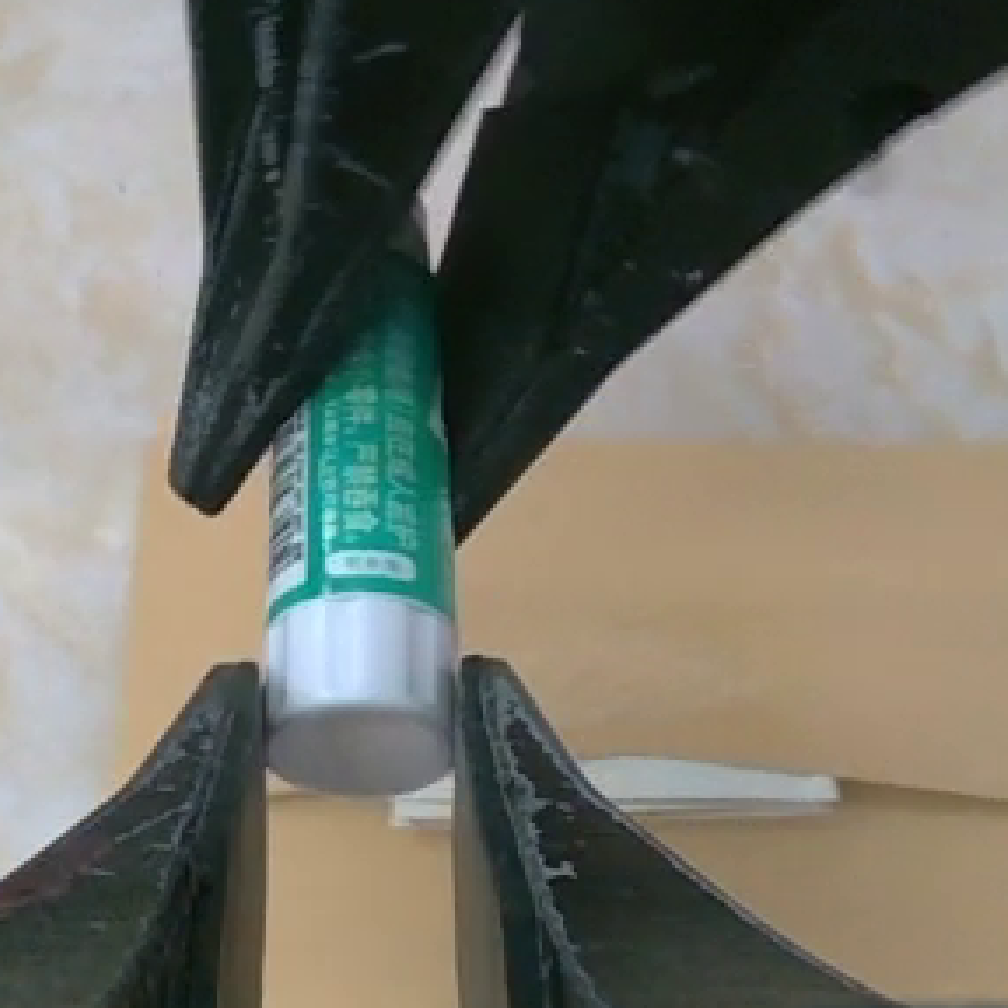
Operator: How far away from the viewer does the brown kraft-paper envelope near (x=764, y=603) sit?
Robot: About 34.6 cm.
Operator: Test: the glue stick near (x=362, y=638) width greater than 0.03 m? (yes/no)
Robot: No.
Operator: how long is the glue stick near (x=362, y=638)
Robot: Looks like 4.8 cm.
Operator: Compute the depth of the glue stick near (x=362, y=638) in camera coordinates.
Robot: Roughly 14.0 cm.
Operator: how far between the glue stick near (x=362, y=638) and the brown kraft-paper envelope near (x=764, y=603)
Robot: 22.4 cm or so.
